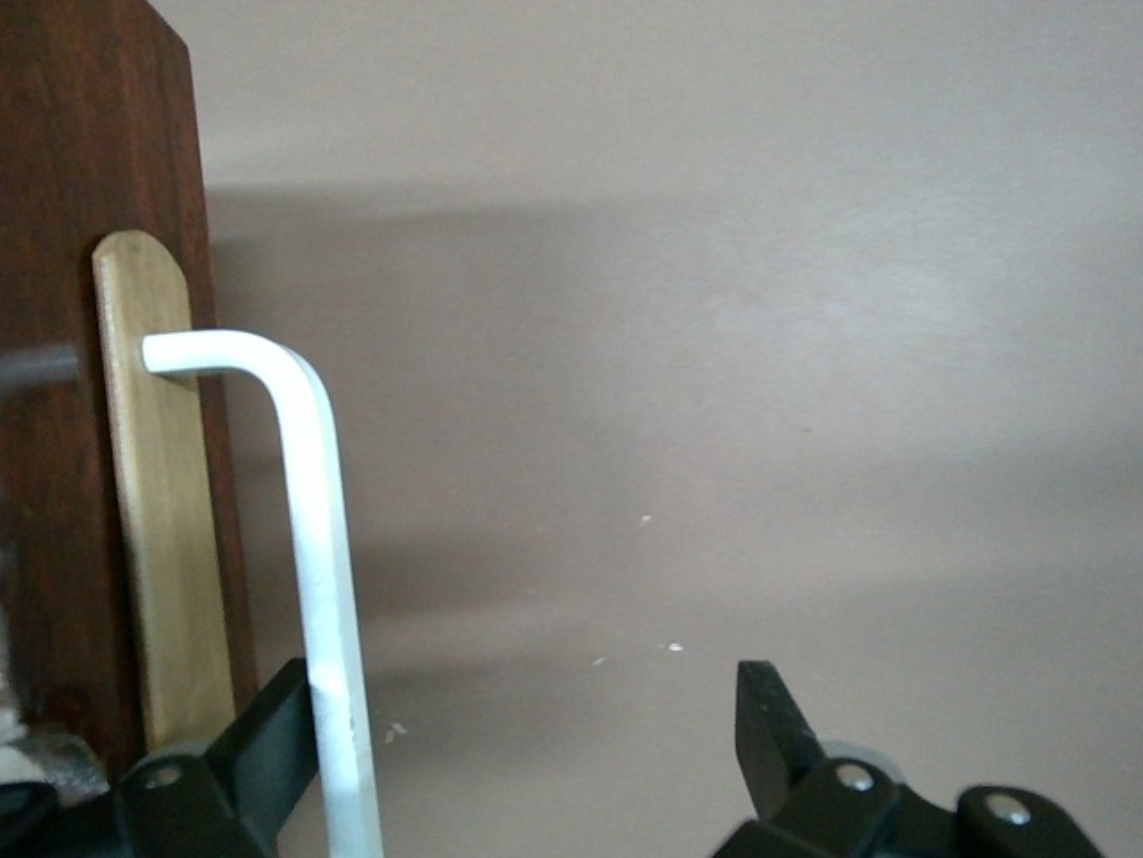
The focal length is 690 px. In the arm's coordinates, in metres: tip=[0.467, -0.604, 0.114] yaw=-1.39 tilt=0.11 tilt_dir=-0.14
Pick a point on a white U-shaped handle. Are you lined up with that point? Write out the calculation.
White U-shaped handle: at (324, 537)
Going straight down, the gripper lands at: (542, 591)
Offset right in the image ≈ -0.039 m
Offset up in the image ≈ 0.044 m
Image right, in the arm's axes = (cos(yaw), sin(yaw)) = (cos(-1.39), sin(-1.39)) = (0.180, -0.984)
Image up, in the arm's axes = (-sin(yaw), cos(yaw)) = (0.984, 0.180)
Move = offset right × image right + offset up × image up = -0.039 × (0.180, -0.984) + 0.044 × (0.984, 0.180) = (0.036, 0.046) m
Target = tip + move = (0.467, -0.604) + (0.036, 0.046) = (0.503, -0.558) m
Length of the move = √(0.036² + 0.046²) = 0.058 m
Lined up (within 0.02 m)? 0.058 ≥ 0.02, so no
